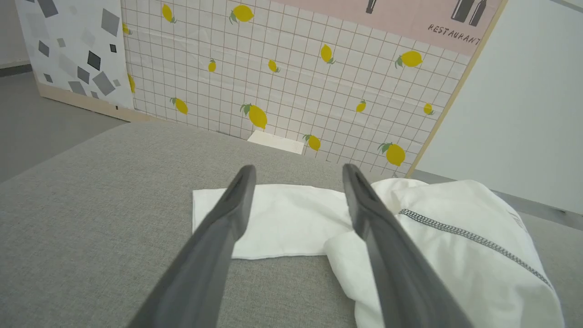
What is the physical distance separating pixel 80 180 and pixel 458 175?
54.68 inches

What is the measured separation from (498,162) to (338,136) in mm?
827

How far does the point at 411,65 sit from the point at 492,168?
0.754 m

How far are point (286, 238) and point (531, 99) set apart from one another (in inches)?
49.22

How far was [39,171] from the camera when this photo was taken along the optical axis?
272mm

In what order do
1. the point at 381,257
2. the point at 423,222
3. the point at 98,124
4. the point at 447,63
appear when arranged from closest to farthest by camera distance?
the point at 381,257
the point at 423,222
the point at 447,63
the point at 98,124

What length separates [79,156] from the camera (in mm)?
310

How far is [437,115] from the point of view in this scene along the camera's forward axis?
2.669ft

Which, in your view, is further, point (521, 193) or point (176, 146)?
point (521, 193)

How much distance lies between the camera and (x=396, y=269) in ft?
0.217

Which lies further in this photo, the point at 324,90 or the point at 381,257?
the point at 324,90

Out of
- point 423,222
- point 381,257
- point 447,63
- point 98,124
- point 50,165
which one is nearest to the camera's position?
point 381,257

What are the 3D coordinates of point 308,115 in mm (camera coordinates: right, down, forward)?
(70, -161, 893)

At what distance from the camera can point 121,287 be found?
179 millimetres

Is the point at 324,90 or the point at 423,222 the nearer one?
the point at 423,222

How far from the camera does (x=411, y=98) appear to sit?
800 millimetres

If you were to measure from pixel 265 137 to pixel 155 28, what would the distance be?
578 millimetres

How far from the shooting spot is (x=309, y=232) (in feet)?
0.854

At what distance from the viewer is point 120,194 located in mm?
261

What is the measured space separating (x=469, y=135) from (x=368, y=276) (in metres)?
1.114

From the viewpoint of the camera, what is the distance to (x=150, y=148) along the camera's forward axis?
13.92 inches

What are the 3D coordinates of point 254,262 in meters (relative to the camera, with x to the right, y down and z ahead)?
(-0.035, 0.104, 0.216)

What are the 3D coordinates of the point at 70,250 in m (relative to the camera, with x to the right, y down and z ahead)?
(-0.200, 0.087, 0.193)
